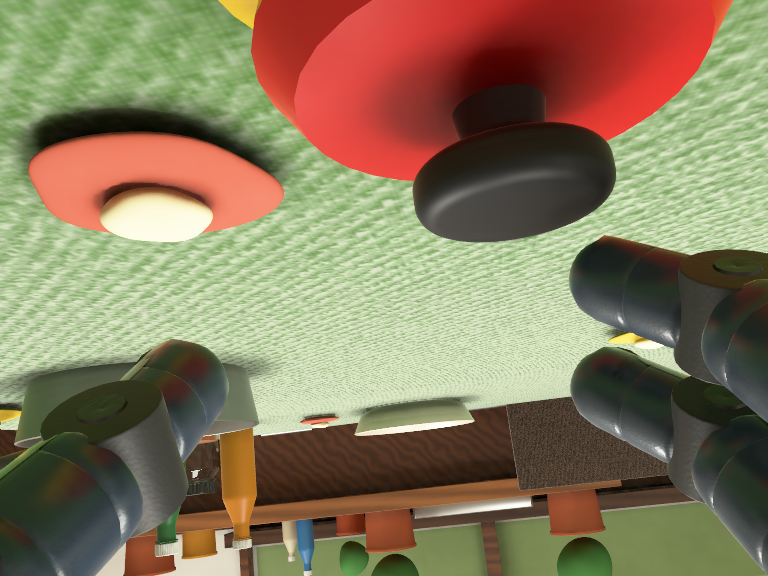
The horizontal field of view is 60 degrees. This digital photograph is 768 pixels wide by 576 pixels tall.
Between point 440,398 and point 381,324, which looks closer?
point 381,324

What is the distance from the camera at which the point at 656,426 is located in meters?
0.112

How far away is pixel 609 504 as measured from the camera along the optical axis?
2732 mm

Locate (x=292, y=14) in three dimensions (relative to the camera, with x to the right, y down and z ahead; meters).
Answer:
(-0.014, -0.043, 0.104)

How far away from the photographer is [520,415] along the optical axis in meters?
2.044

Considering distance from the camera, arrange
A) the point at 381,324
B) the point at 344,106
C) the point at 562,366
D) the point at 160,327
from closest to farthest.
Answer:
the point at 344,106
the point at 160,327
the point at 381,324
the point at 562,366

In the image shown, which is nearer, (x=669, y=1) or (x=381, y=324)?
(x=669, y=1)

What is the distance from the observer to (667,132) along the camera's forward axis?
0.267 metres

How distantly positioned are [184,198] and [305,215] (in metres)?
0.084

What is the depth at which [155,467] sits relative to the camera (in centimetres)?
10.2

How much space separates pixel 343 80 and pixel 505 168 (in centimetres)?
3.2

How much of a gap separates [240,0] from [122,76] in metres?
0.058

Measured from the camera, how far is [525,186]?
106 millimetres

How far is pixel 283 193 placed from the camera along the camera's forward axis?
10.21 inches

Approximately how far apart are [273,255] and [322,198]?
0.079 m

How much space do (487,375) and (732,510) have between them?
0.956 meters

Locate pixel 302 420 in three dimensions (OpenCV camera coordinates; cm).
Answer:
(-17.4, 28.3, 141.0)

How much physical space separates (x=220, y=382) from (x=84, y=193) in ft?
0.465

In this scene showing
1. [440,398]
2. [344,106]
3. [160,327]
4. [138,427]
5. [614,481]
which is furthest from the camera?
[614,481]

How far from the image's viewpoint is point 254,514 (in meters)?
2.295

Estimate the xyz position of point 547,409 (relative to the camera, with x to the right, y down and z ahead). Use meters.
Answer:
(0.504, 0.375, 2.035)

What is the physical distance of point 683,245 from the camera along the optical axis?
1.422ft

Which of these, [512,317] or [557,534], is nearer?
[512,317]
